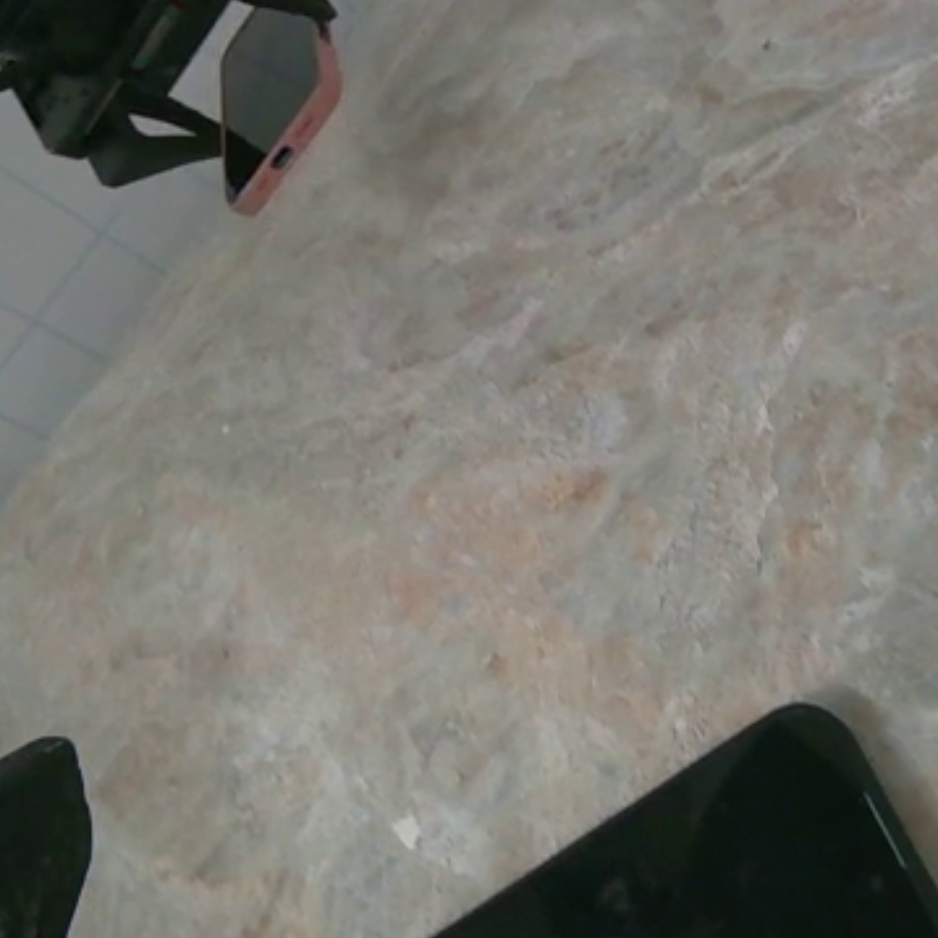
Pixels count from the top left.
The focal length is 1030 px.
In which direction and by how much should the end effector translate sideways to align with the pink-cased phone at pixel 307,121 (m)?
Best guess: 0.108 meters left.
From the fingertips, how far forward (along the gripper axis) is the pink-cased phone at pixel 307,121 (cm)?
34.9 centimeters or so.
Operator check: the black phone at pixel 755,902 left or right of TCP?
Hmm, right.
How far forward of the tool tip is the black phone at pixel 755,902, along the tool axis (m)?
0.086 meters along the approach axis.
